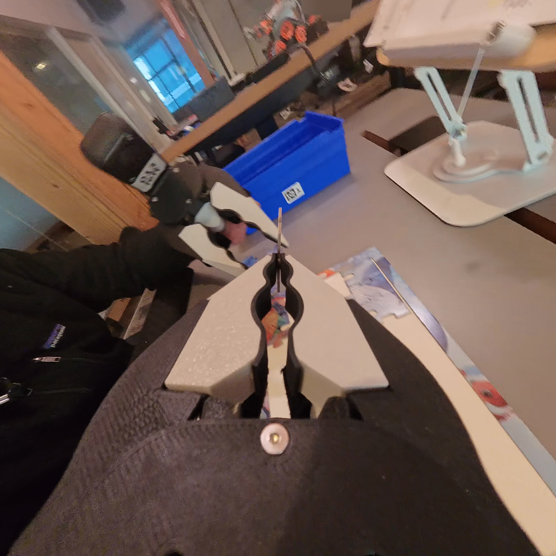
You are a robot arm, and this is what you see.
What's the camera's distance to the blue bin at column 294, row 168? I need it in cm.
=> 46.5 centimeters.
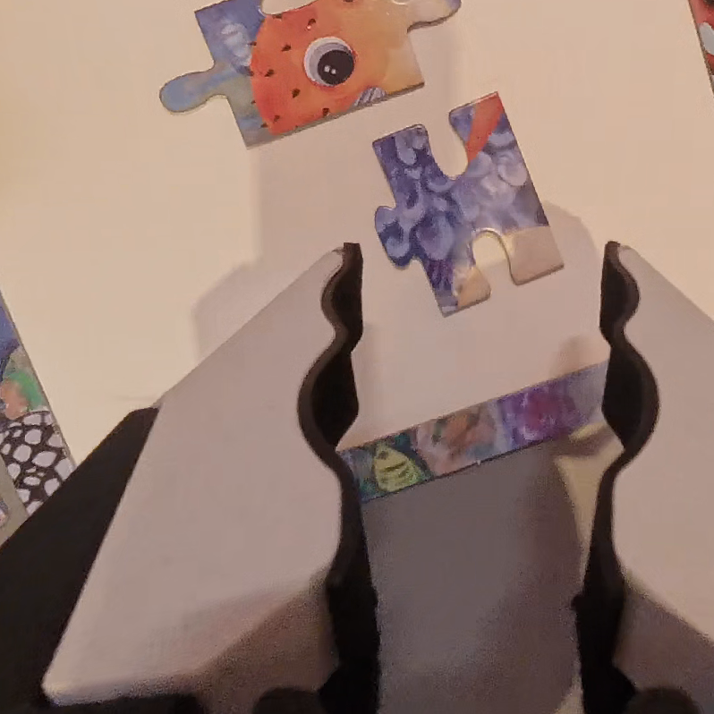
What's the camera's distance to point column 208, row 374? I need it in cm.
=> 10.2 centimeters.
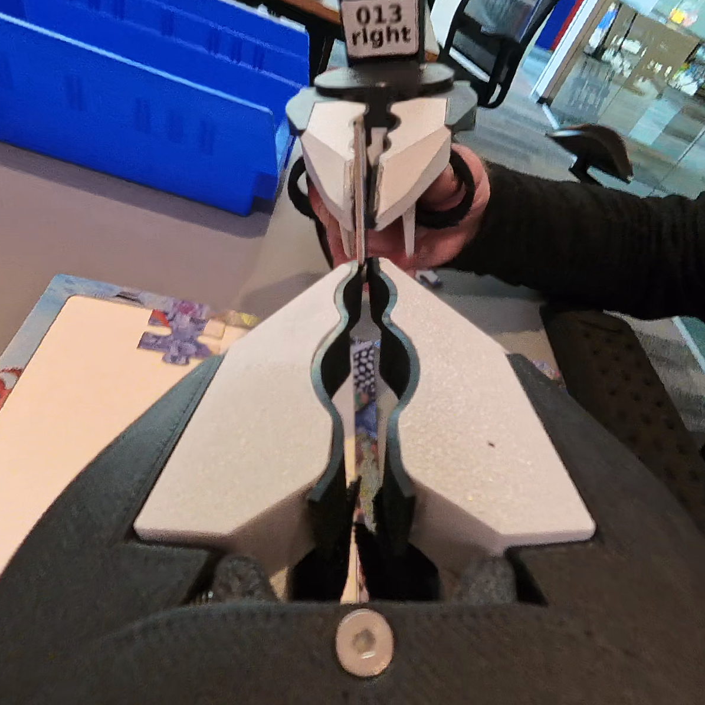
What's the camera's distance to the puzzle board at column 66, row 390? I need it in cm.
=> 26.4 centimeters.
